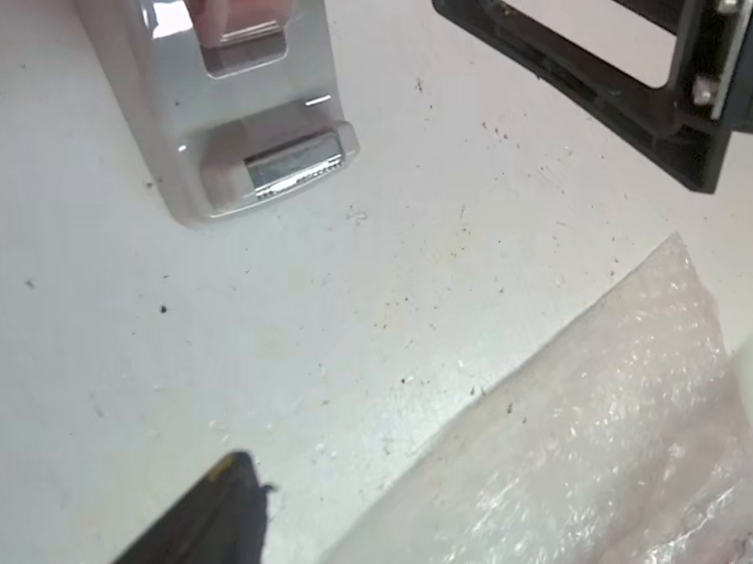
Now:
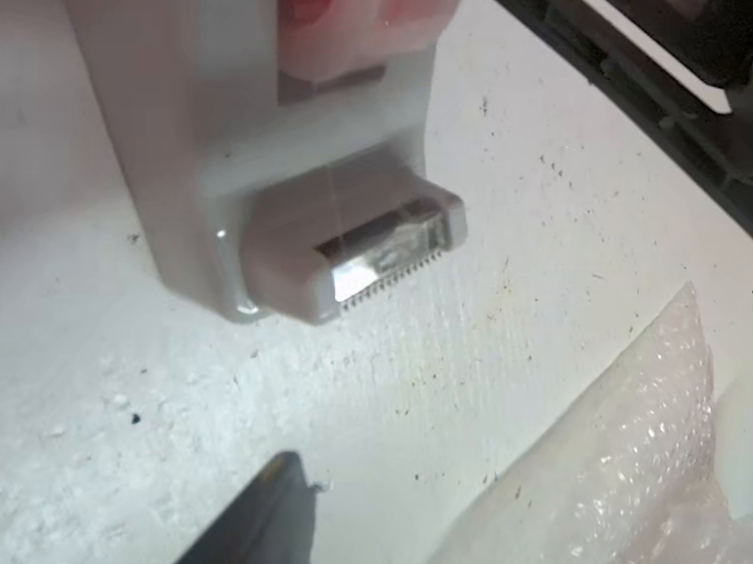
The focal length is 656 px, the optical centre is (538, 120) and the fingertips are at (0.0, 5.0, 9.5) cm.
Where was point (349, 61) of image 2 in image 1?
[224, 30]
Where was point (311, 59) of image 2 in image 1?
[208, 34]
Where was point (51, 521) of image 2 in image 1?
[115, 373]
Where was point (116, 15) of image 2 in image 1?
[105, 31]
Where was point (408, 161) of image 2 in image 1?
[315, 104]
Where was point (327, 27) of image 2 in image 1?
[210, 12]
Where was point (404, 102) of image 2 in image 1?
[311, 68]
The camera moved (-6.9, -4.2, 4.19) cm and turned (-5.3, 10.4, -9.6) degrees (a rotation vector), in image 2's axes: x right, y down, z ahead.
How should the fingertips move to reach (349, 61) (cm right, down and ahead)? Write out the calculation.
In image 1: (224, 30)
Lens distortion: small
Corrected for the turn = (224, 30) rotated by (5.3, -10.4, 9.6) degrees = (81, -116)
Disparity in x = 81 - 349 = -268 px
Pixels from centre = 81 - 538 = -457 px
Depth = (focal length * move right - pixels from centre * move ahead) / disparity = (656 * (-6.9) - (-457) * 4.19) / (-268) = (-4526.4 - (-1914.83)) / (-268) = -2611.57 / (-268) = 9.7 cm
Right of the camera = (x - centre x) * depth / focal length = (349 - 538) * 9.7 / 656 = -2.8 cm
Down from the camera = (y - centre y) * depth / focal length = (61 - 120) * 9.7 / 656 = -0.9 cm
From the fingertips = (right, down, depth) - fingertips = (-2.8, -0.9, 9.7) - (0.0, 5.0, 9.5) = (-2.8, -5.9, 0.2) cm
Between the fingers? no
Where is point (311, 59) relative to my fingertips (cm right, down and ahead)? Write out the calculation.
In image 1: (208, 34)
Lens distortion: small
Corrected for the turn = (208, 34) rotated by (5.3, -10.4, 9.6) degrees = (61, -116)
Disparity in x = 61 - 311 = -250 px
Pixels from centre = 61 - 538 = -477 px
Depth = (focal length * move right - pixels from centre * move ahead) / disparity = (656 * (-6.9) - (-477) * 4.19) / (-250) = (-4526.4 - (-1998.63)) / (-250) = -2527.77 / (-250) = 10.1 cm
Right of the camera = (x - centre x) * depth / focal length = (311 - 538) * 10.1 / 656 = -3.5 cm
Down from the camera = (y - centre y) * depth / focal length = (59 - 120) * 10.1 / 656 = -0.9 cm
From the fingertips = (right, down, depth) - fingertips = (-3.5, -0.9, 10.1) - (0.0, 5.0, 9.5) = (-3.5, -5.9, 0.6) cm
Between the fingers? no
